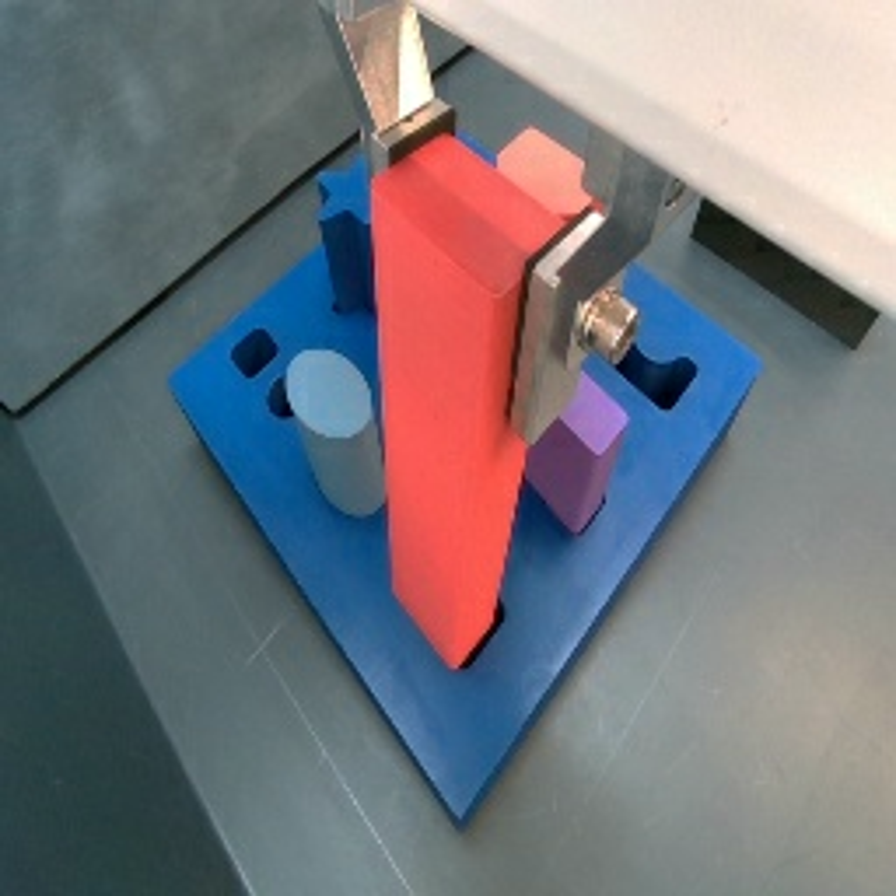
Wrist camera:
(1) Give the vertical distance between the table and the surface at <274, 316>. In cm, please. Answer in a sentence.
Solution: The surface at <274, 316> is 5.1 centimeters above the table.
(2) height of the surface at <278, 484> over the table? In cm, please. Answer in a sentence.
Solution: Measured up from the table, the surface at <278, 484> is at 4.9 centimeters.
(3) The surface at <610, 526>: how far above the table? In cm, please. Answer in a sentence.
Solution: The surface at <610, 526> is 5.0 centimeters above the table.
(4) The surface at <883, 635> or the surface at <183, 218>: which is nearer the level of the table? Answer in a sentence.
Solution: Of the surface at <883, 635> and the surface at <183, 218>, the surface at <883, 635> is lower.
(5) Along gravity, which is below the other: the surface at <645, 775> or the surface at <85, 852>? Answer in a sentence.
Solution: Of the surface at <645, 775> and the surface at <85, 852>, the surface at <645, 775> is lower.
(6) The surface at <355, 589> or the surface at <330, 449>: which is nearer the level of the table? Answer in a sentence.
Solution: The one that's lower is the surface at <355, 589>.
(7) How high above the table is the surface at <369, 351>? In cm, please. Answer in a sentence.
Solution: The surface at <369, 351> is 5.0 centimeters above the table.
